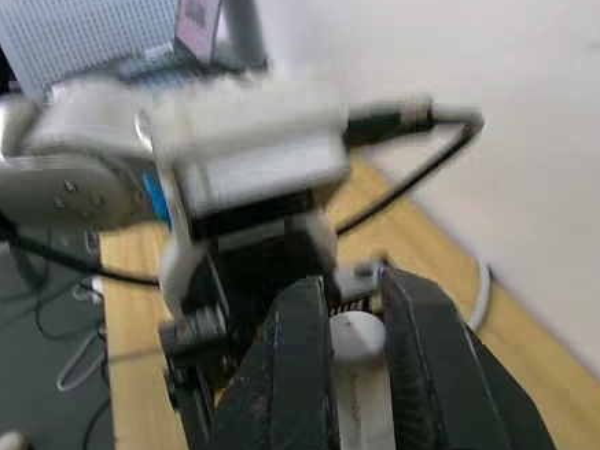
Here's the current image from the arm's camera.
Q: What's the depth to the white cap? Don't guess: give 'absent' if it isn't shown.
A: ~9.6 cm.
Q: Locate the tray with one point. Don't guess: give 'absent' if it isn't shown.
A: absent
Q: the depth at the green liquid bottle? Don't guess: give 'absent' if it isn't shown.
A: absent
